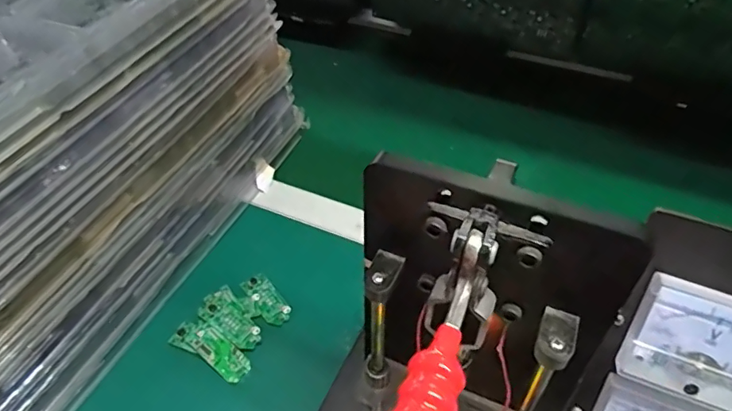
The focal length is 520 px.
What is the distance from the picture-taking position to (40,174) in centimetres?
33.2

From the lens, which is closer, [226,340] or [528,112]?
[226,340]

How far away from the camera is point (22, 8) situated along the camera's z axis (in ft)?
1.300

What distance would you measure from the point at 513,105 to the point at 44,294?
0.651 m

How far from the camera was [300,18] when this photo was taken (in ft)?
2.714

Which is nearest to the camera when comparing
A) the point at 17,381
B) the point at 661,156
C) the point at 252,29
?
the point at 17,381

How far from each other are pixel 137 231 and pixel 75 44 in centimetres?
15.6

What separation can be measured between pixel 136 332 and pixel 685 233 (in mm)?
412

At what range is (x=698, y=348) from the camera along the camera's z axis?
0.844ft

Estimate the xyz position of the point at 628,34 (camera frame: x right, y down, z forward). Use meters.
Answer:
(0.338, -0.221, 0.669)

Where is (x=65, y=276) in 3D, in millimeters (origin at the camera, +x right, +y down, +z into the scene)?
(-217, 51, 375)

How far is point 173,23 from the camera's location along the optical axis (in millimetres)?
396

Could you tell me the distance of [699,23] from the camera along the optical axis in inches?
24.56

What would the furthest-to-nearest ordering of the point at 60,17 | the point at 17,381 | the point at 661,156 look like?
1. the point at 661,156
2. the point at 60,17
3. the point at 17,381

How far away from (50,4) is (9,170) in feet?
0.586

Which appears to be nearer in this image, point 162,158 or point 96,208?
point 96,208

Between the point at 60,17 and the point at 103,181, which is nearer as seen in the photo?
the point at 103,181

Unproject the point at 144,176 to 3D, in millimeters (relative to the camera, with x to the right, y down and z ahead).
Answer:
(-179, -24, 418)

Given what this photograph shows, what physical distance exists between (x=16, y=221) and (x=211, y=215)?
7.78 inches

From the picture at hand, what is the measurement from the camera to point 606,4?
65.1 cm

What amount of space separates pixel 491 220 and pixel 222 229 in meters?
0.389

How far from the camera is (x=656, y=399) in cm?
27.0

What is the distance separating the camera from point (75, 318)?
39.2 centimetres
